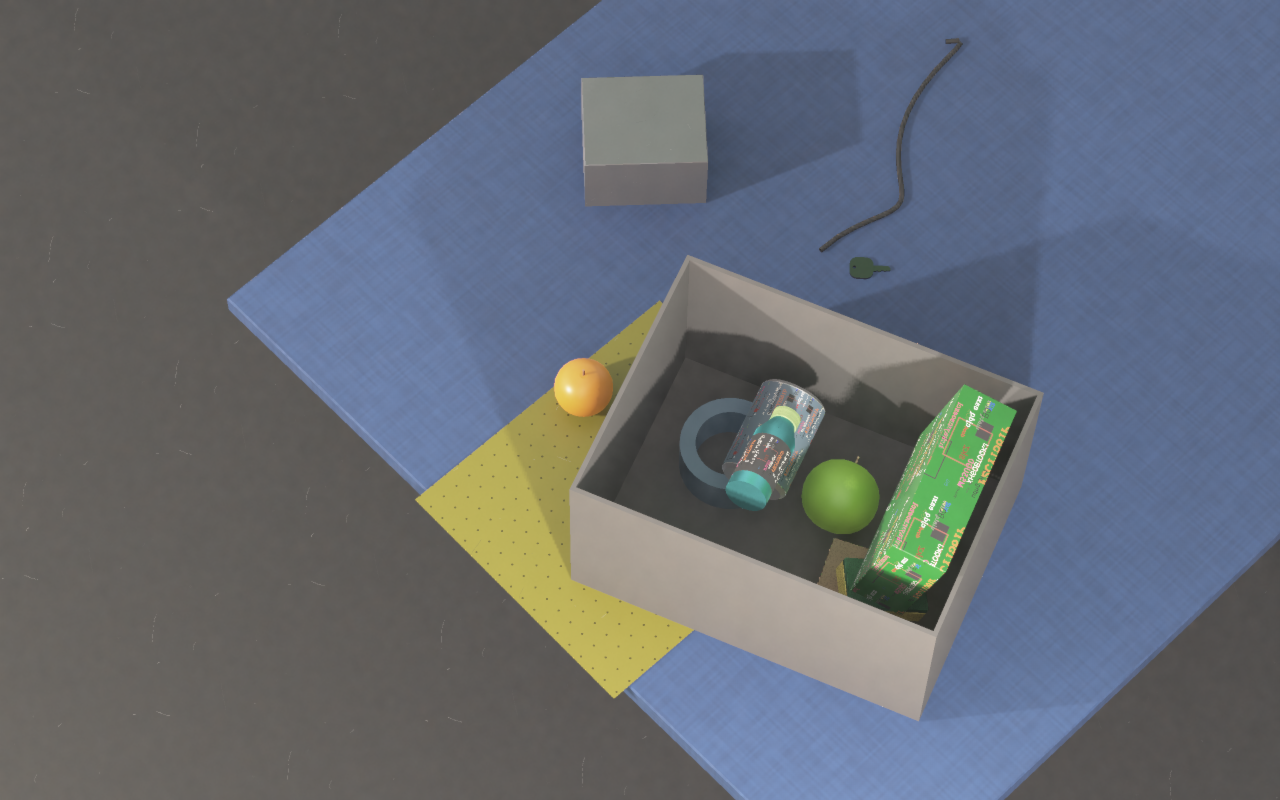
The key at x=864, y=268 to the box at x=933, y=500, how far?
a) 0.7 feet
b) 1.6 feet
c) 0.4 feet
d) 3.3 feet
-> b
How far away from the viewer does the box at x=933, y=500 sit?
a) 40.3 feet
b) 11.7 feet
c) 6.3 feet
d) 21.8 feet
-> b
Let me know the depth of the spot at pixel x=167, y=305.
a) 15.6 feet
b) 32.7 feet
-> a
